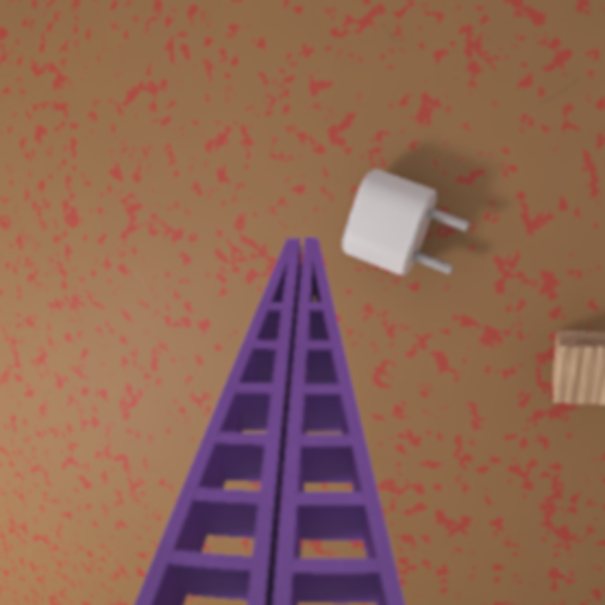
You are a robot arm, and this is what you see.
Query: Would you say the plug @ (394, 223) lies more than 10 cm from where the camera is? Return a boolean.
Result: true
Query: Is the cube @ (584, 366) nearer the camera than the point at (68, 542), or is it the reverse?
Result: the cube @ (584, 366)
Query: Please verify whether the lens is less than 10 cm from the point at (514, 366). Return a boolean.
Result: false
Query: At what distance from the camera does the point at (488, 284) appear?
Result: about 24.4 cm
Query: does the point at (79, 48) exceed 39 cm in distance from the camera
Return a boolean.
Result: false
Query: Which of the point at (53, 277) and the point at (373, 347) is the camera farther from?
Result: the point at (53, 277)
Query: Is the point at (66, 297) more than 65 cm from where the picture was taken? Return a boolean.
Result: false
